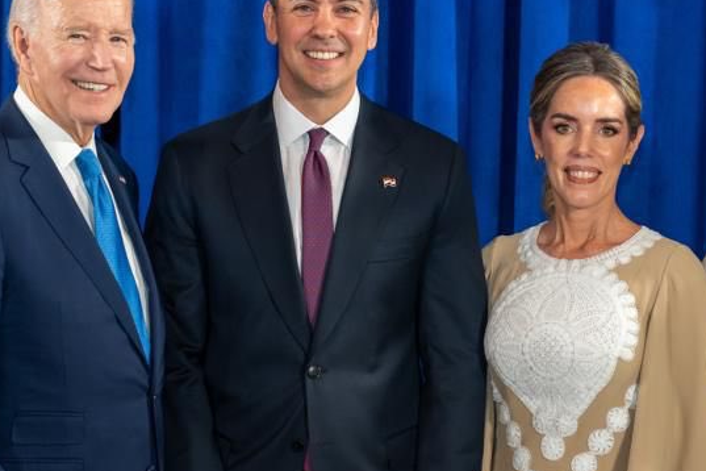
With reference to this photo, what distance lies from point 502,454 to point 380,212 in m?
0.50

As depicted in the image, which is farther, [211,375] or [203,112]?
[203,112]

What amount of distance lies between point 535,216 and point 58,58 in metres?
1.16

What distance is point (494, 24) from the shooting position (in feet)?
8.97

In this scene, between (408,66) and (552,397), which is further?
(408,66)

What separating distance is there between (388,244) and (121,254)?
45cm

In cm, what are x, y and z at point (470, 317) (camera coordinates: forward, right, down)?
(207, 21, 14)

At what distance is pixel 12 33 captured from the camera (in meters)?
1.98

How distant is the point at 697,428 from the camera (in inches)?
77.8

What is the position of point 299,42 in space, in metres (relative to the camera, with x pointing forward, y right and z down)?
(2.09, -0.09, -0.33)

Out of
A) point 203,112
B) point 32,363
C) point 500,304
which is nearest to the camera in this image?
point 32,363

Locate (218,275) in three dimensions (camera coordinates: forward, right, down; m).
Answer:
(2.05, -0.23, 0.07)

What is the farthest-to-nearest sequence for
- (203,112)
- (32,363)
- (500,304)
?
(203,112) > (500,304) > (32,363)

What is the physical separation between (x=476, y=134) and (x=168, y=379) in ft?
3.38

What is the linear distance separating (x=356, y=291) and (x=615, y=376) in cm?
47

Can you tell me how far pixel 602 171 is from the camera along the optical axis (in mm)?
2106

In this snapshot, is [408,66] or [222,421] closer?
[222,421]

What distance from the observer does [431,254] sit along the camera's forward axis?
2077 mm

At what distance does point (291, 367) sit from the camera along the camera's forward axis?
2.00 meters

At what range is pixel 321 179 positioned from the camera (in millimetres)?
2096

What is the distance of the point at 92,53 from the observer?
6.31 feet

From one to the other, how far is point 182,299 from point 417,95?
830 mm

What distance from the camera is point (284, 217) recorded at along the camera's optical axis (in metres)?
2.05
